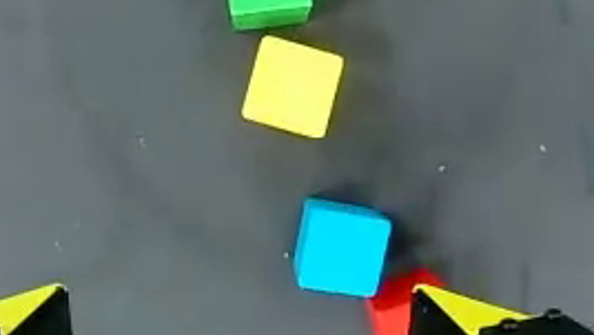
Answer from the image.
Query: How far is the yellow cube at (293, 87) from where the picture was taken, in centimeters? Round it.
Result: 16 cm.
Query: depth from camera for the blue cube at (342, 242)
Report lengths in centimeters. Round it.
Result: 16 cm.
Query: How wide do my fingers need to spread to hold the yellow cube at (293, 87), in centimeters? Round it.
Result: 3 cm.
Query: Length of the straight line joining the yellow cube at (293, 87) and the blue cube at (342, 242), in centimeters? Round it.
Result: 6 cm.
